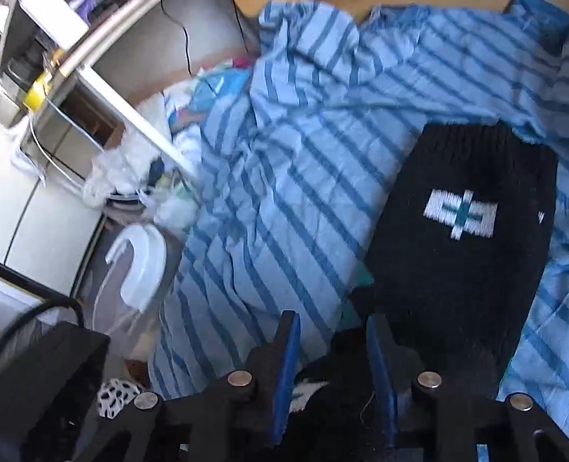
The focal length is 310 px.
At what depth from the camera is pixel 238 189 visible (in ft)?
1.437

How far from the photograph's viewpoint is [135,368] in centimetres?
61.5

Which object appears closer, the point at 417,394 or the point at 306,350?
the point at 417,394

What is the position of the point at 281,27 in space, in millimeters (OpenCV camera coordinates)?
(-18, -364, 471)

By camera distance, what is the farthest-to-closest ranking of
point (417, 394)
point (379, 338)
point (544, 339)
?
point (544, 339) > point (379, 338) > point (417, 394)

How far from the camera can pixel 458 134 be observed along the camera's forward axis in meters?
0.290

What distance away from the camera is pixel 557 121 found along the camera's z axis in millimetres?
240

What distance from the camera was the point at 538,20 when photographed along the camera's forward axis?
0.276 metres

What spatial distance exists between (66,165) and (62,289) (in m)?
0.577

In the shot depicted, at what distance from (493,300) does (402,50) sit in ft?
1.181

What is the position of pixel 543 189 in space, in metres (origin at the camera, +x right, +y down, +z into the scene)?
(0.237, -0.041, 0.213)

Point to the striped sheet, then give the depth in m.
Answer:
[306,169], 0.398 m

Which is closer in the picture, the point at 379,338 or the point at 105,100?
the point at 379,338

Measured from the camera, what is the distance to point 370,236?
0.318 meters

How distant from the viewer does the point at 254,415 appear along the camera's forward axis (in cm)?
6.6

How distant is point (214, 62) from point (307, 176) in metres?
0.623

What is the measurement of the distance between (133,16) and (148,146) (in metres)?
0.412

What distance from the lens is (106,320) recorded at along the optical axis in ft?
2.105
